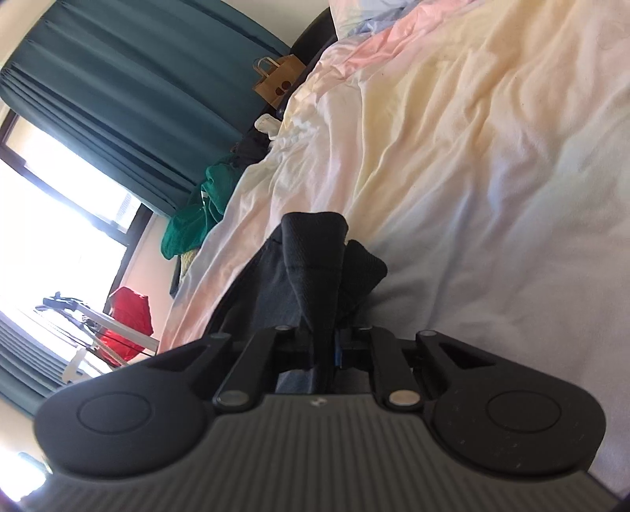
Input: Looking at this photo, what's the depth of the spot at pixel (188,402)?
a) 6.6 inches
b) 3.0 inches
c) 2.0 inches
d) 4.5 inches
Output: c
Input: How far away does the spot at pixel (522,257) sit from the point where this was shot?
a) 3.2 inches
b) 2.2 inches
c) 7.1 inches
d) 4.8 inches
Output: d
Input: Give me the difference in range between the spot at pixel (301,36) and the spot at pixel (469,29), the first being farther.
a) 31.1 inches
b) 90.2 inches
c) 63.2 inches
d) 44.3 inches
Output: d
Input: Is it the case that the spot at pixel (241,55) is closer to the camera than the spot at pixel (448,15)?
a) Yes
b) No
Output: b
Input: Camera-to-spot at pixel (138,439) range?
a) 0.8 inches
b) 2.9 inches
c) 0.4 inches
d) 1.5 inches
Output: d
